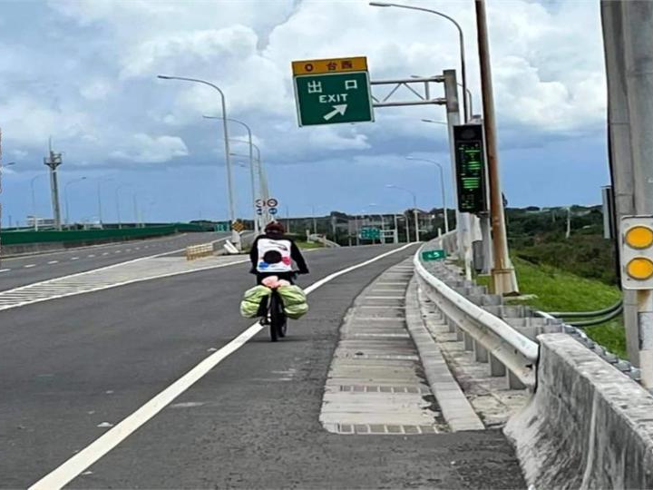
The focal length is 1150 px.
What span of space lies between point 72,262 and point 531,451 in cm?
4489

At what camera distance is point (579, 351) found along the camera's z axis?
6755mm

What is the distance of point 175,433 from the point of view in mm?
8491

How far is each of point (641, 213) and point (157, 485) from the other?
506 centimetres

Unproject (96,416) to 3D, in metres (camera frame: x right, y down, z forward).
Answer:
(-1.86, 1.39, 9.32)

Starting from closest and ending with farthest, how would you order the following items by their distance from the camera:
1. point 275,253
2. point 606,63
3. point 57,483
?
point 57,483, point 606,63, point 275,253

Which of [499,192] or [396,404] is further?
[499,192]

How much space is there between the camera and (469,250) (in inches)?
1061

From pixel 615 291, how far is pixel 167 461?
28.5 meters

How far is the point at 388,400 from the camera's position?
1015 cm

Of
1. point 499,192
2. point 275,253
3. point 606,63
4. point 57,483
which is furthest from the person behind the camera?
point 499,192

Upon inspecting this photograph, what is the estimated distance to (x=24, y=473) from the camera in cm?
726

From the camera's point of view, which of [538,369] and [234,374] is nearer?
[538,369]

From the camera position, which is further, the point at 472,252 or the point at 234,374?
the point at 472,252

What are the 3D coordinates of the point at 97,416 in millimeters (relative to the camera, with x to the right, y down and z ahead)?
(-1857, 1386, 9358)

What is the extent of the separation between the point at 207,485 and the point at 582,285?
91.7ft

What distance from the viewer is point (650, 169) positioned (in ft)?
31.5

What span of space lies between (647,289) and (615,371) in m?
1.19

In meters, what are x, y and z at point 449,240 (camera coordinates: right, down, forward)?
(5.20, -0.21, 48.88)

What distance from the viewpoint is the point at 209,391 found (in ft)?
35.0

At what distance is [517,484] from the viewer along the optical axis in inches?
259

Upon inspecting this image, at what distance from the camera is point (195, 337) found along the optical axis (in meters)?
16.2

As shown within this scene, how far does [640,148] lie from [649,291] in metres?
2.87
